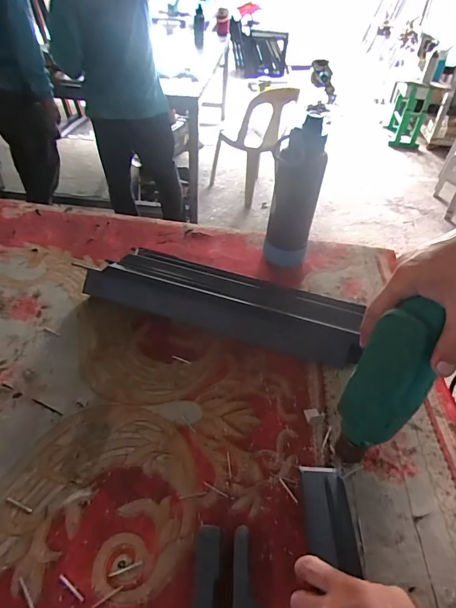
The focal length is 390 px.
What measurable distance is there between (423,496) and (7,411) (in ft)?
1.842

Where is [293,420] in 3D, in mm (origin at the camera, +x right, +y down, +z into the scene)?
(96, 169, 568)

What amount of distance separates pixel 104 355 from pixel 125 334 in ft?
0.179

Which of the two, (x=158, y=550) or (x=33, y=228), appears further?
(x=33, y=228)

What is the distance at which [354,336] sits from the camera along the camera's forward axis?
0.610 m

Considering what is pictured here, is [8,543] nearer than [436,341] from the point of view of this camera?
No

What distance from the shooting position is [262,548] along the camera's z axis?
44.0 centimetres

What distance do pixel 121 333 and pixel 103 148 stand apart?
5.458 ft

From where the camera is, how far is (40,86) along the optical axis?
5.023ft

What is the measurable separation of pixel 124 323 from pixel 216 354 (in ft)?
0.563

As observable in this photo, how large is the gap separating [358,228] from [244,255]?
194.5 centimetres

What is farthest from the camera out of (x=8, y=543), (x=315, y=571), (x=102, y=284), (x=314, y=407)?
(x=102, y=284)

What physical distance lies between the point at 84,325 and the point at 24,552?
339 mm

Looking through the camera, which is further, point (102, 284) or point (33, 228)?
point (33, 228)

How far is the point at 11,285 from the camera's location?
73.7 centimetres

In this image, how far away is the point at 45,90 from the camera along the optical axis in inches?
60.95

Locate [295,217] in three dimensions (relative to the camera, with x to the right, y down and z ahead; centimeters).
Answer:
(13.9, -17.9, 80.7)

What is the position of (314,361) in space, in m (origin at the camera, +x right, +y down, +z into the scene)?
(0.142, 0.095, 0.642)

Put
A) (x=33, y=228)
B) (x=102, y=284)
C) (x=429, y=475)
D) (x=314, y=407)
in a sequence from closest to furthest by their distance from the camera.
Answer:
(x=429, y=475) < (x=314, y=407) < (x=102, y=284) < (x=33, y=228)

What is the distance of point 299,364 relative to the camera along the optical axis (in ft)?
2.114

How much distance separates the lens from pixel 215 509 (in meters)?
0.471

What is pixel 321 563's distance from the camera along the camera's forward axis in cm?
38.0

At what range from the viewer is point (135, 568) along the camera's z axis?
42.0 centimetres
